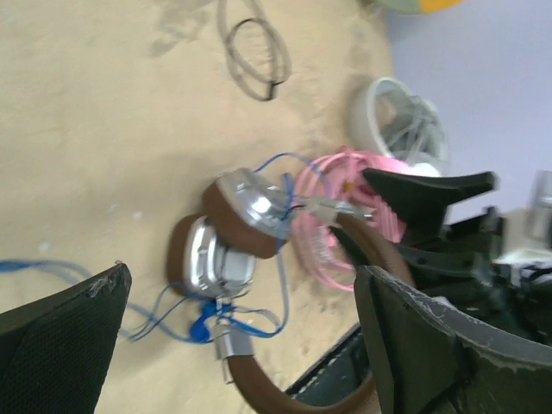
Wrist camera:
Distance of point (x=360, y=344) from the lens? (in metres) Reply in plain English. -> Point (x=360, y=344) appears at a camera distance of 0.534 m.
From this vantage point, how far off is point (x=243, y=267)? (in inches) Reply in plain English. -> The range from the camera to point (x=243, y=267) is 12.3 in.
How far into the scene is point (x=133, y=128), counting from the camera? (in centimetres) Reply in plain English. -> From where the picture was taken, point (x=133, y=128) is about 30.0 cm away.
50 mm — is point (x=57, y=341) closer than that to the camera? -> Nope
